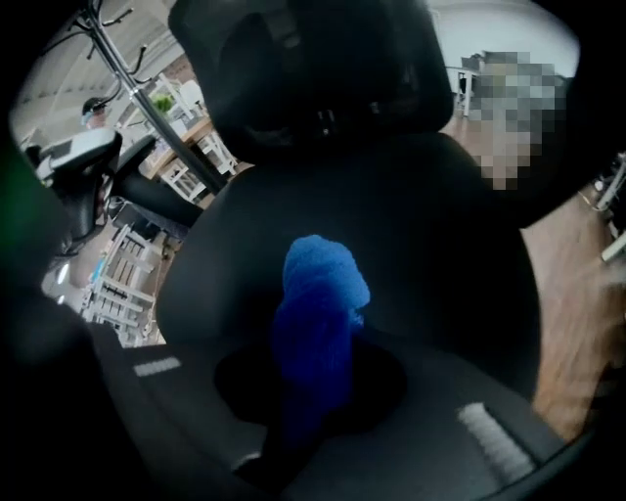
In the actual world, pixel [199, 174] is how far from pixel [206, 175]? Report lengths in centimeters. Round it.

Estimated: 3 centimeters.

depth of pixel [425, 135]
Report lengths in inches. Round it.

Roughly 8 inches from the viewpoint.

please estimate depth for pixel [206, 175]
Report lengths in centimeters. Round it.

45 centimeters, roughly.

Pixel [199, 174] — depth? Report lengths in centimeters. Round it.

Approximately 43 centimeters.

